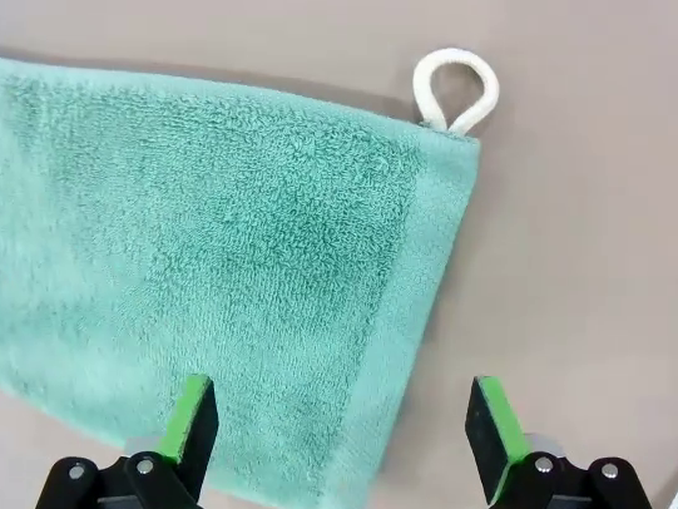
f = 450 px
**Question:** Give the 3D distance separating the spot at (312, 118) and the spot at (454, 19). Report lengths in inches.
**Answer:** 2.3 in

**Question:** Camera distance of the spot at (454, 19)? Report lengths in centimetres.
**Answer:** 13.5 cm

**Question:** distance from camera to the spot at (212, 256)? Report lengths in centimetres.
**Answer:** 17.0 cm

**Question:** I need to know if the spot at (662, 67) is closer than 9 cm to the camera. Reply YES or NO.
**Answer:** NO

